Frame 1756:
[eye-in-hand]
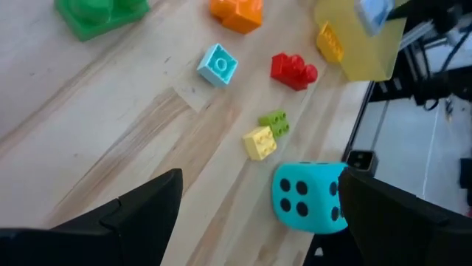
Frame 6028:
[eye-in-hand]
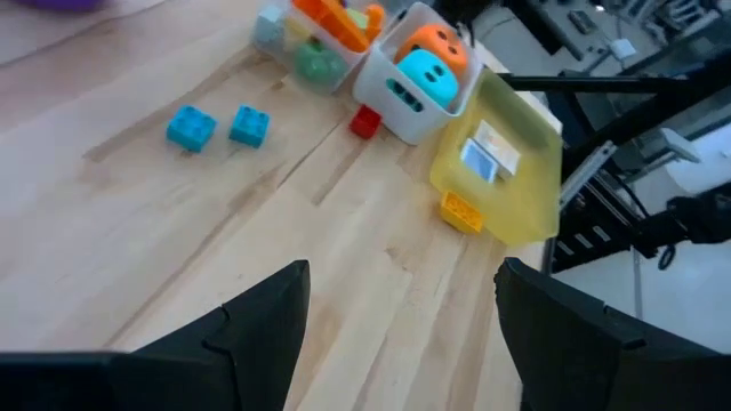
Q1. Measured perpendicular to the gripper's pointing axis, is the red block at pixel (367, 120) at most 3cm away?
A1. yes

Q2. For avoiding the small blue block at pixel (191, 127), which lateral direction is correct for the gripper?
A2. right

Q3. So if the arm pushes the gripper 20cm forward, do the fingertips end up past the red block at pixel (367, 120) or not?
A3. no

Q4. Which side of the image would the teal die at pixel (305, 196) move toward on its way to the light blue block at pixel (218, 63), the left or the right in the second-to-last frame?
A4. left

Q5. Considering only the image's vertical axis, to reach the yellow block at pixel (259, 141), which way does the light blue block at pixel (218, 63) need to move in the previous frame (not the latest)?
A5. down

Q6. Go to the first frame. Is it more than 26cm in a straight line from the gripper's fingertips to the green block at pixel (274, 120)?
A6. no

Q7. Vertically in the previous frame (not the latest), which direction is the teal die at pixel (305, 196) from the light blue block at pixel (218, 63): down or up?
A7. down

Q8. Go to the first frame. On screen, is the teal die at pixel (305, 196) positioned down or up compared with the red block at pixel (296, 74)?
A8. down

